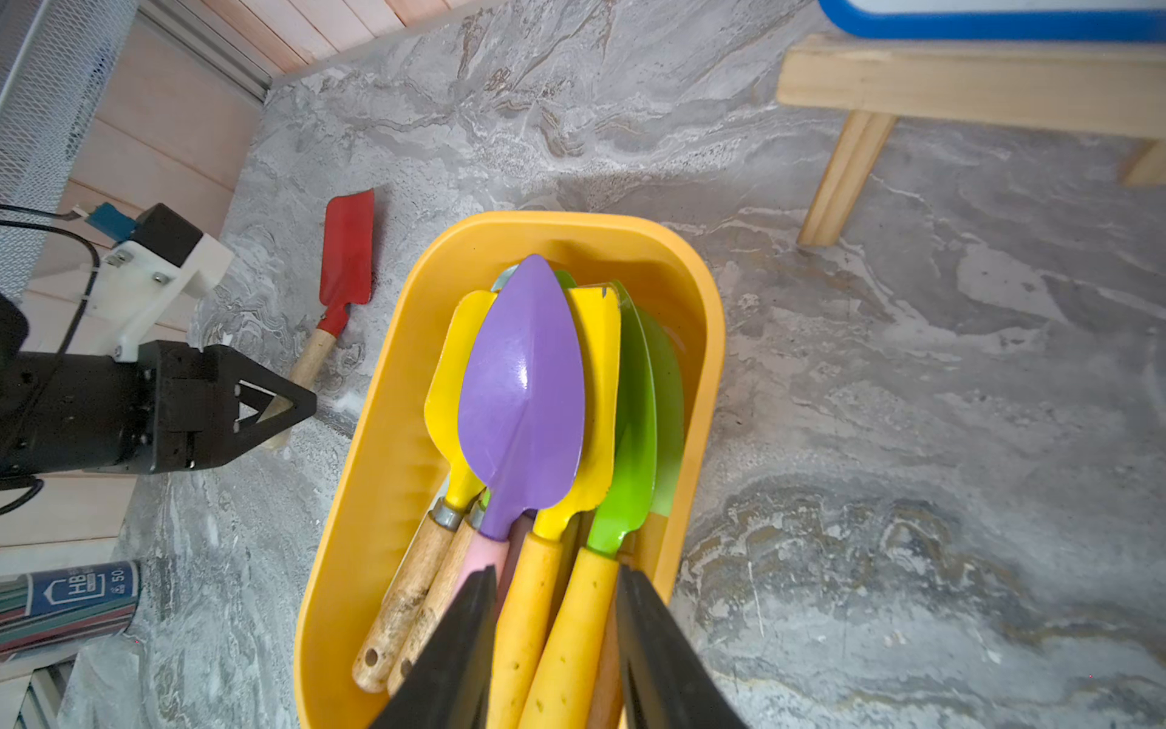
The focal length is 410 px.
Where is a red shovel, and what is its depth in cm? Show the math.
Location: (346, 266)
Opposite edges: (323, 362), (362, 192)
Span in the image = sqrt((362 - 323)**2 + (362 - 192)**2) = 174 px
True span ~ 13.6 cm
Depth = focal length * true span / span in the image = 410 * 13.6 / 174 = 32.0 cm
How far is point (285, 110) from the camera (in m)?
0.49
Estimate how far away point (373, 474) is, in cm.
21.7
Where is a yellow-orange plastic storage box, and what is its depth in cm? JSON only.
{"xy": [601, 246], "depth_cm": 18.2}
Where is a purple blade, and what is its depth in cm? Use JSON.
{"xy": [520, 411], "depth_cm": 17.6}
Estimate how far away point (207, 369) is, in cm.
23.5
